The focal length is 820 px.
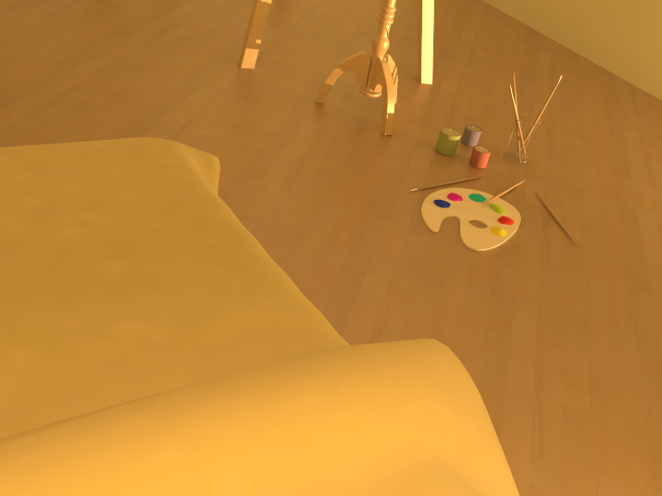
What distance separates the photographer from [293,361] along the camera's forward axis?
1.02 m

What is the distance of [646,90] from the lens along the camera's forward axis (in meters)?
3.89

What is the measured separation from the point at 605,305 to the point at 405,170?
2.63ft

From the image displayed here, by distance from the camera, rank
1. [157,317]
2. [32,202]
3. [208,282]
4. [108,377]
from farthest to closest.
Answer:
[32,202] → [208,282] → [157,317] → [108,377]

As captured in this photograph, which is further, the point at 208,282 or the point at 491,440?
the point at 208,282

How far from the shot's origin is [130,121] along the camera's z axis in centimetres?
258

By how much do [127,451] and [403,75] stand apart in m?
2.78

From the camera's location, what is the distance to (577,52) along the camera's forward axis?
4218 millimetres

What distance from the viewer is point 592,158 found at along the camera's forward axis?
305cm

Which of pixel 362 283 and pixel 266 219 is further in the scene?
pixel 266 219

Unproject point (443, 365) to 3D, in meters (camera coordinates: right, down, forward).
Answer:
(0.15, 0.16, 1.10)

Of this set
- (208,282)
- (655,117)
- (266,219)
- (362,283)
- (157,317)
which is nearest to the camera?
(157,317)

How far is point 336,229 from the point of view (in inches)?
89.2

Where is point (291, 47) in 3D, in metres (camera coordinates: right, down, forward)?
(-0.16, -0.82, 3.44)

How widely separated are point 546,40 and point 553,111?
42.2 inches

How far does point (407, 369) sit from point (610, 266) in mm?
1509

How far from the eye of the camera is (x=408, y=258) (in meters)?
2.20

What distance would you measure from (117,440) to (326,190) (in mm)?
1651

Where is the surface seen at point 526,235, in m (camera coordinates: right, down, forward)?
(0.59, -0.04, 2.44)

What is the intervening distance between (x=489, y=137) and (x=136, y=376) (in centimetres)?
224

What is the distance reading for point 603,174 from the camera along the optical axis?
2944 millimetres

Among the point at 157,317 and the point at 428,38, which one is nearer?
the point at 157,317

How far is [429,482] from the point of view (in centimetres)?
96
